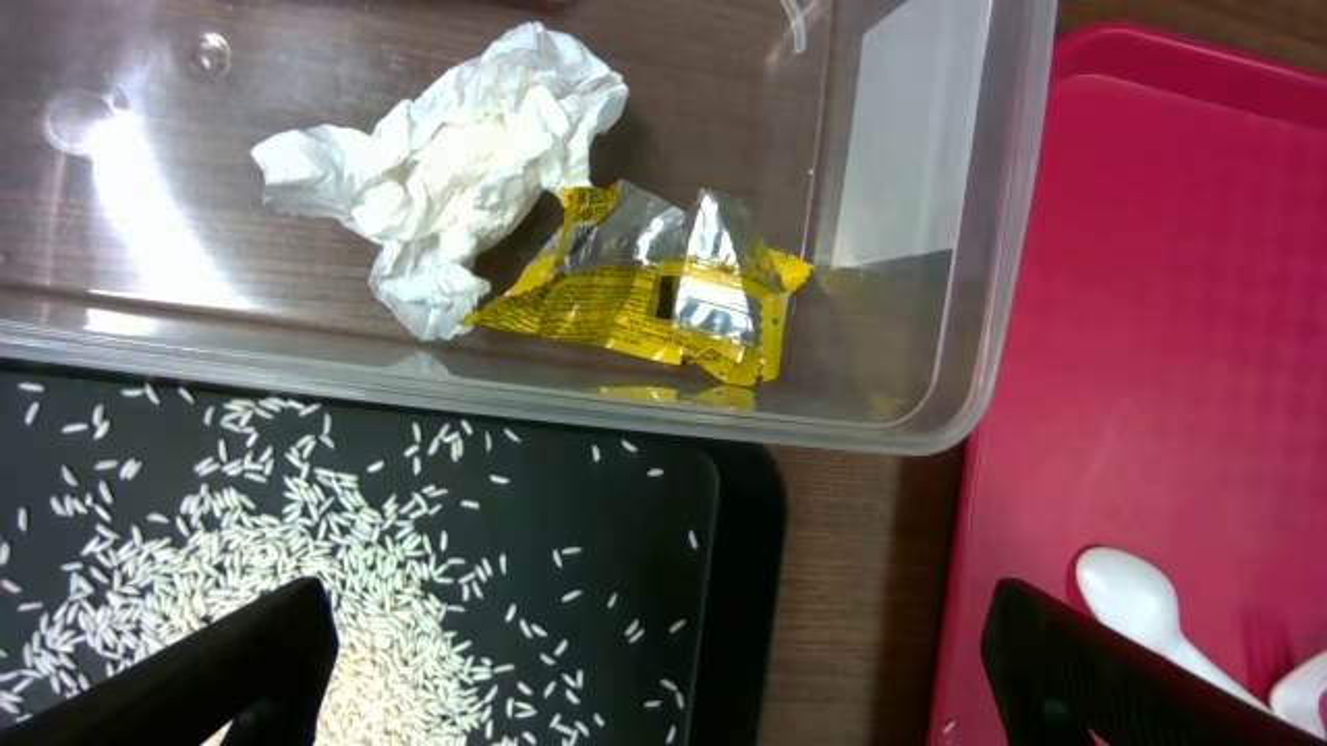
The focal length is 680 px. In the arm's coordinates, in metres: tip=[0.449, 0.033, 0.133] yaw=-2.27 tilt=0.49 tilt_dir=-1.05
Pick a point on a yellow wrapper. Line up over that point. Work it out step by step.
Yellow wrapper: pixel (654, 291)
Spot straight below the gripper: (590, 475)
Error right in the picture ≈ 0.015 m
Error up in the picture ≈ 0.058 m
Picture right, in the arm's axes = (cos(yaw), sin(yaw)) = (cos(-2.27), sin(-2.27)) = (-0.644, -0.765)
Picture up, in the arm's axes = (-sin(yaw), cos(yaw)) = (0.765, -0.644)
Move = error right * picture right + error up * picture up = 0.015 * (-0.644, -0.765) + 0.058 * (0.765, -0.644) = (0.035, -0.049) m
Goal = tip + move = (0.449, 0.033) + (0.035, -0.049) = (0.484, -0.016) m
Length of the move = sqrt(0.035^2 + (-0.049)^2) = 0.060 m
Lined up already (within 0.02 m)? 0.060 >= 0.02, so no
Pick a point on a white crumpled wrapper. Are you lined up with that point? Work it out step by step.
White crumpled wrapper: pixel (444, 177)
Spot straight below the gripper: (590, 475)
Error right in the picture ≈ -0.045 m
Error up in the picture ≈ 0.090 m
Picture right, in the arm's axes = (cos(yaw), sin(yaw)) = (cos(-2.27), sin(-2.27)) = (-0.644, -0.765)
Picture up, in the arm's axes = (-sin(yaw), cos(yaw)) = (0.765, -0.644)
Move = error right * picture right + error up * picture up = -0.045 * (-0.644, -0.765) + 0.090 * (0.765, -0.644) = (0.098, -0.024) m
Goal = tip + move = (0.449, 0.033) + (0.098, -0.024) = (0.547, 0.009) m
Length of the move = sqrt(0.098^2 + (-0.024)^2) = 0.101 m
Lined up (within 0.02 m)? 0.101 >= 0.02, so no
